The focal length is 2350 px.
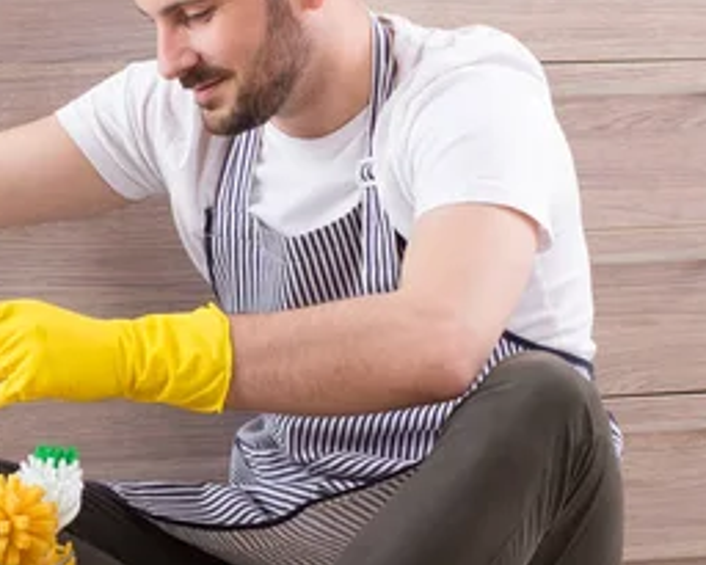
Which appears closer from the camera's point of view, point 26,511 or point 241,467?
point 26,511

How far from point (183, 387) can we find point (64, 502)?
15 centimetres

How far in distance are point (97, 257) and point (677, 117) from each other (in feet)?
2.18

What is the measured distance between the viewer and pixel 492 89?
2.08 metres

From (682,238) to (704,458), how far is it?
249 mm

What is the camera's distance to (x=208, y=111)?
2.10 meters

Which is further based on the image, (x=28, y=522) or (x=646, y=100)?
(x=646, y=100)

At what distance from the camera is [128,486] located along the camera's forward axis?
2.34m

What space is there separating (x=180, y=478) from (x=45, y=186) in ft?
1.24

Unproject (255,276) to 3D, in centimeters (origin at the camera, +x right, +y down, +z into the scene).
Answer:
(-9, -1, 226)

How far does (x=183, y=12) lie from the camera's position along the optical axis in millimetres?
2066

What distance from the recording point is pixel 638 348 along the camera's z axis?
2634mm

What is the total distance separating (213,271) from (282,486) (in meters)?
0.25

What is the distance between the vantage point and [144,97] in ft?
7.55

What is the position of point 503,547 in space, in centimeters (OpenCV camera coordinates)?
(12, 21, 192)

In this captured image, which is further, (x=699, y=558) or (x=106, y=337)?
(x=699, y=558)

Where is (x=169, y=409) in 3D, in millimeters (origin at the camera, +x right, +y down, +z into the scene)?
(-196, 136, 2515)

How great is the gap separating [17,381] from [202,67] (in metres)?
0.38

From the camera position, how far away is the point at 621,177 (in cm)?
262

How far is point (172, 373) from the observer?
188 cm

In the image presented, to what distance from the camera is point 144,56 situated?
248 cm
